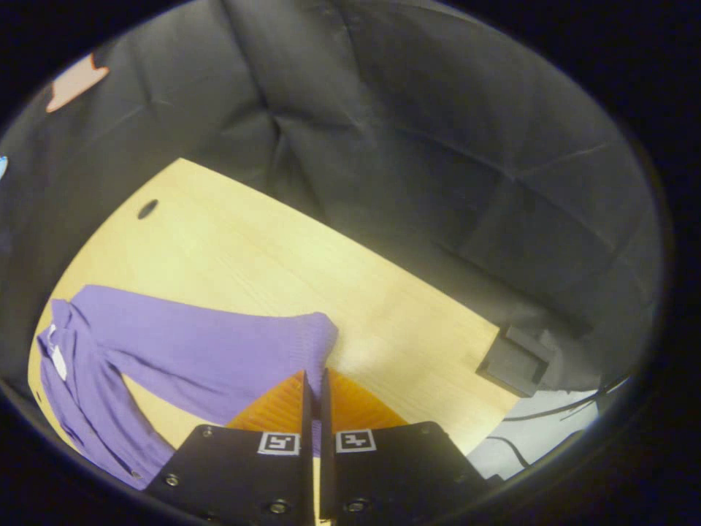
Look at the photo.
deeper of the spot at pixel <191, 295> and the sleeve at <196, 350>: spot at pixel <191, 295>
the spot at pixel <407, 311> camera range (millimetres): 184
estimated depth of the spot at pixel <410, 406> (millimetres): 141
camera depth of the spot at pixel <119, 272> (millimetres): 215
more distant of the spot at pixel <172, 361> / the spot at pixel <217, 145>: spot at pixel <217, 145>
